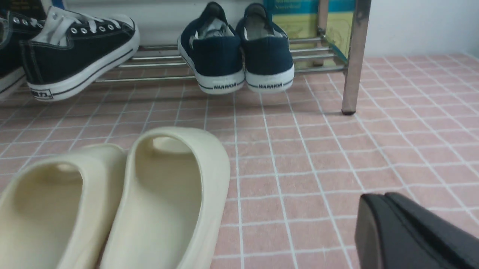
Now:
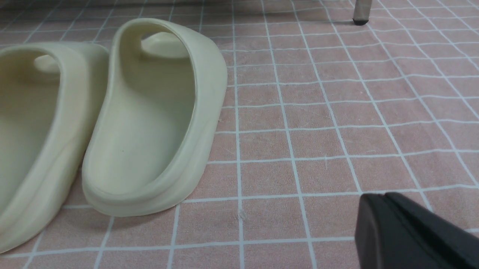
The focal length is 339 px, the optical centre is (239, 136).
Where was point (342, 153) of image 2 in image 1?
[338, 244]
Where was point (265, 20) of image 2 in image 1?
[263, 112]
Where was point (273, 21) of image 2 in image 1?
[271, 112]
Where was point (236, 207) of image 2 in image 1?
out of view
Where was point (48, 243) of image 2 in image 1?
out of view
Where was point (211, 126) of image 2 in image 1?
[216, 221]
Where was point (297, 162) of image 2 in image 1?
[297, 254]
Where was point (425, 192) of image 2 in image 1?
out of view
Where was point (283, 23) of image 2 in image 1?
[279, 115]
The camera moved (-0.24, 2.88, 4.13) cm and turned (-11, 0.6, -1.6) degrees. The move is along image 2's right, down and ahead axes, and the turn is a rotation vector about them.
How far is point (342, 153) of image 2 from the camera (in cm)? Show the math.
Match in image 1: (338, 244)
Lens distortion: small
With the camera's turn undone = (338, 244) rotated by (11, -0.6, 1.6) degrees = (328, 178)
Parallax in y = 178 - 153 = 25 px
Pixels from centre = 178 - 136 = 42 px
Depth = (focal length * move down - pixels from centre * move ahead) / parallax = (339 * 2.88 - 42 * 4.13) / 25 = (976.32 - 173.46) / 25 = 802.86 / 25 = 32.1 cm
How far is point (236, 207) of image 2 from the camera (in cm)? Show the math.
Match in image 1: out of view, so can't triangulate
Depth by eye ≈ 28.0 cm
